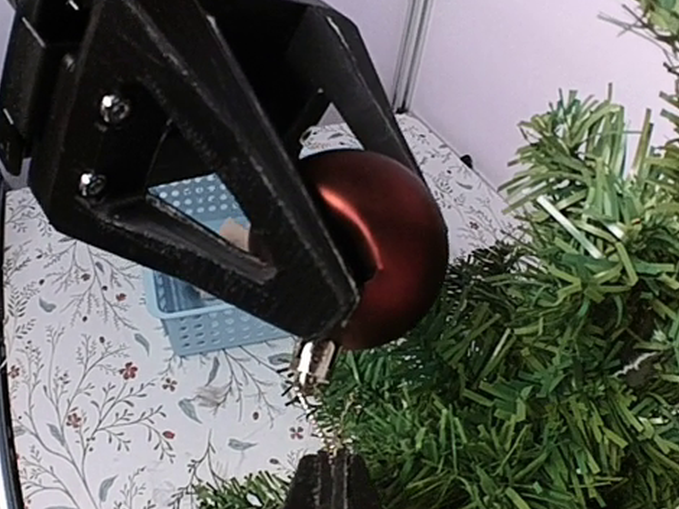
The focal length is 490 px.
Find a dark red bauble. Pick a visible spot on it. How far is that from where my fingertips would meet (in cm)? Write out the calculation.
Where the fingertips would meet: at (332, 474), depth ≈ 9.3 cm
Dark red bauble: at (383, 210), depth ≈ 10.0 cm
Ahead = object depth - fingertip depth = 10.0 - 9.3 = 0.7 cm
Right of the fingertips ≈ 1.0 cm
Down from the fingertips ≈ -5.5 cm
Total distance = √(ahead² + right² + down²) = √(0.7² + 1.0² + (-5.5)²) = 5.6 cm
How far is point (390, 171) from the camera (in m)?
0.108
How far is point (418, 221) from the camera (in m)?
0.102
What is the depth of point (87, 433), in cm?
39.6
